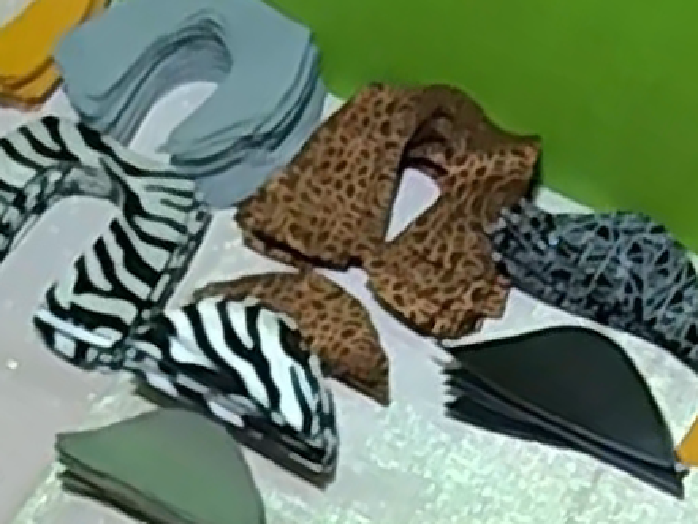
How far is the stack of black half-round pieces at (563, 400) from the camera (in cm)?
68.9
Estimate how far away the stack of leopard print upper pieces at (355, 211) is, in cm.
73.1
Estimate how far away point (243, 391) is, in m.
0.63
